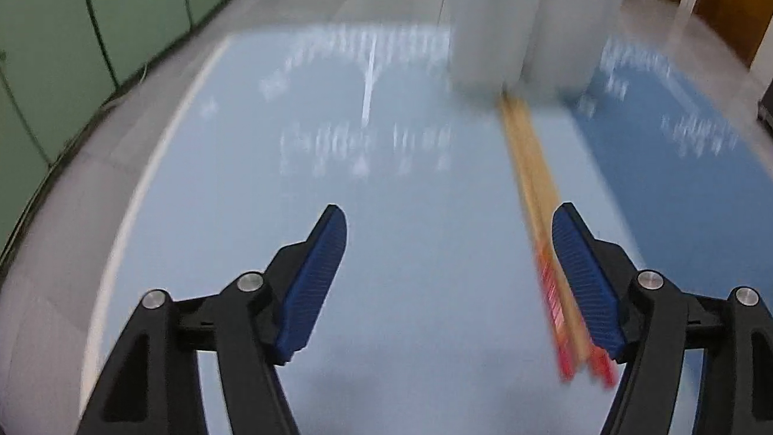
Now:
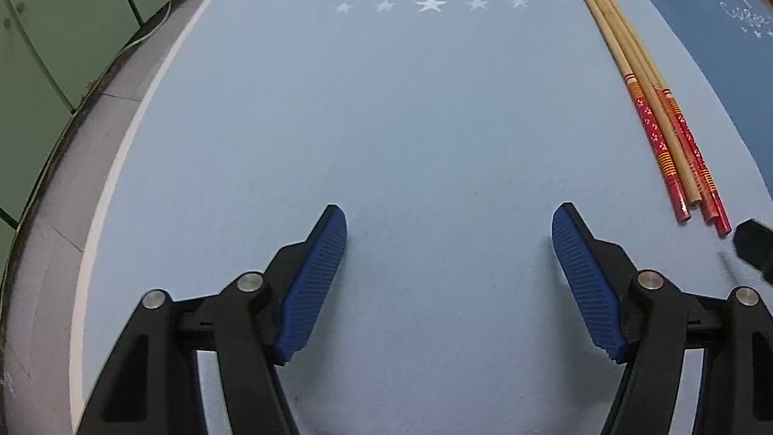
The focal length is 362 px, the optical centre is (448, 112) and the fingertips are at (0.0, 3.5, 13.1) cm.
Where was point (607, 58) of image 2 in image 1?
[522, 223]
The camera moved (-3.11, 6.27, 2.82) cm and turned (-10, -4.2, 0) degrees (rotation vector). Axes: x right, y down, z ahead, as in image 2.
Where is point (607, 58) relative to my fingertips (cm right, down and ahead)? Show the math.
In image 1: (522, 223)
Lens distortion: too large to triangulate
Depth by eye ≈ 19.9 cm
Right of the camera ≈ 9.4 cm
Down from the camera ≈ -3.2 cm
Offset = (right, down, depth) − fingertips = (9.4, -3.2, 19.9) − (0.0, 3.5, 13.1) = (9.4, -6.7, 6.8) cm
If I closed now, would that point be between the fingertips? no
